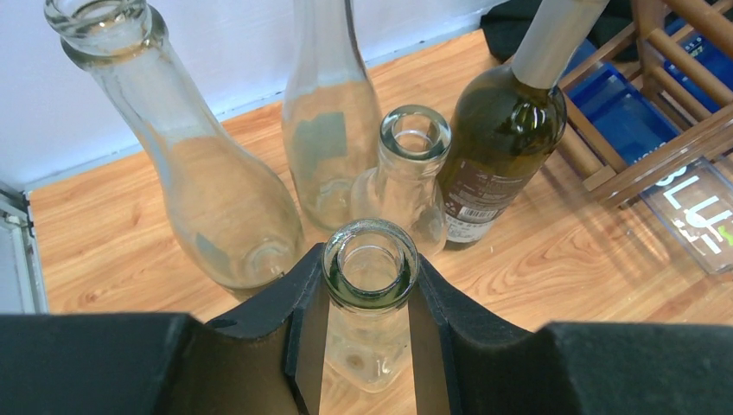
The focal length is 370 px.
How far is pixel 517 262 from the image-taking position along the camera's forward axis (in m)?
0.401

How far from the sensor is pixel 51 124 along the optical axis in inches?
15.23

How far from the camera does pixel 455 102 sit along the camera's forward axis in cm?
49.6

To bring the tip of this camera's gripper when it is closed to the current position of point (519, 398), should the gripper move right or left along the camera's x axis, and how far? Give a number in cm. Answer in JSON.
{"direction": "right", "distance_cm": 1.7}

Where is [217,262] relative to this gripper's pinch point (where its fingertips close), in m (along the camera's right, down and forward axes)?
(-0.099, 0.014, 0.088)

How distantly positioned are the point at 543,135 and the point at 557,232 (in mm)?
221

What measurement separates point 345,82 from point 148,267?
0.962 ft

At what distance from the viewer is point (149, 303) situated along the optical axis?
364 mm

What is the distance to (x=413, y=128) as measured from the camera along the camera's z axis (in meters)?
0.156

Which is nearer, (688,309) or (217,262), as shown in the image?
(217,262)

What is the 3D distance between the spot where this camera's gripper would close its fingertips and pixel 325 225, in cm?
22.2

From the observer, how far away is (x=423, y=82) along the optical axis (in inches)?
20.00

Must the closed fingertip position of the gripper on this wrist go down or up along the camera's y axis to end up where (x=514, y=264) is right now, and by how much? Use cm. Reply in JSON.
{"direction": "down", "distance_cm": 3.8}

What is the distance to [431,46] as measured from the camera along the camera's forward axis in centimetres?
54.4

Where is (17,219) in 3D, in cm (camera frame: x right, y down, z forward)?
(-39.9, 0.9, 41.4)

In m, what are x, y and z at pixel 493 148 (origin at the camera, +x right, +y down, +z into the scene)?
(0.079, -0.041, 0.242)

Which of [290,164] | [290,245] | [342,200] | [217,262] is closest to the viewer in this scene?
[217,262]

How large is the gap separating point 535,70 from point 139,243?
0.400 m

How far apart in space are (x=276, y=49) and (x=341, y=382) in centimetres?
37.9

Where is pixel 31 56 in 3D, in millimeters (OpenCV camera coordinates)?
(-304, -138, 329)

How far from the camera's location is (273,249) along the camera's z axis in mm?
257

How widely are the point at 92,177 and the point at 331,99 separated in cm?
34.9

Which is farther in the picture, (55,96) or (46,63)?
(55,96)

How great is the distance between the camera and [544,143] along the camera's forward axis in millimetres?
239

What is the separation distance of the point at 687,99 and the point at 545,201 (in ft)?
0.584

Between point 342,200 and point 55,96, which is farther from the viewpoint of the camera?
point 55,96

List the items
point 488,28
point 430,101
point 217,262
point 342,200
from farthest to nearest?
1. point 488,28
2. point 430,101
3. point 342,200
4. point 217,262
